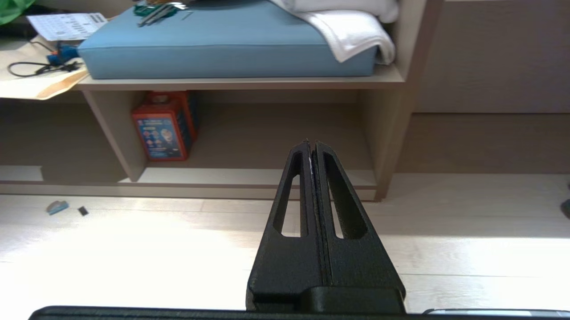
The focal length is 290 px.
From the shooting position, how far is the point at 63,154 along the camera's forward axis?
1047mm

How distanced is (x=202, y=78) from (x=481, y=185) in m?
0.970

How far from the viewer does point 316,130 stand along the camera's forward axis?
1.122m

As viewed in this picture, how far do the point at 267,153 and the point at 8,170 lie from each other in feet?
2.959

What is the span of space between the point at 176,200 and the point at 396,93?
2.486 feet

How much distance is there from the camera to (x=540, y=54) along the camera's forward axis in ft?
3.672

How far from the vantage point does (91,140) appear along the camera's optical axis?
1103 millimetres

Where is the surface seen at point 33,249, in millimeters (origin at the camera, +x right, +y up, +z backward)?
(-751, -258, -844)

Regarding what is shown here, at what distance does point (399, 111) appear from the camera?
28.86 inches

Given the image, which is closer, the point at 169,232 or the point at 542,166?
the point at 169,232

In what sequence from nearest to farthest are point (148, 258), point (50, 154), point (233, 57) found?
point (233, 57) → point (148, 258) → point (50, 154)

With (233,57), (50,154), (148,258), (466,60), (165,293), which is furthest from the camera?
(466,60)

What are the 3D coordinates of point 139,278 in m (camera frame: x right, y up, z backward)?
(-0.398, -0.314, -0.772)

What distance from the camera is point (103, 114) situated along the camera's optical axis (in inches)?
30.59

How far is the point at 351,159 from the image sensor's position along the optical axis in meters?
0.994

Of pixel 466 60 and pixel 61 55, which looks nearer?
pixel 61 55

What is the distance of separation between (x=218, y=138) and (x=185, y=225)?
1.167 feet

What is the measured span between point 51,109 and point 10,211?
530 mm

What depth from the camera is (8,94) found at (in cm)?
66.1

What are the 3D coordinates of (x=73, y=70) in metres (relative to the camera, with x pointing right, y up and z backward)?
(-0.560, 0.243, -0.750)

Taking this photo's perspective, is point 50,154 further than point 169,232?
Yes

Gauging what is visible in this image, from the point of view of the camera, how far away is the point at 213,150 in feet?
3.427

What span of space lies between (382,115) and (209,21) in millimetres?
545
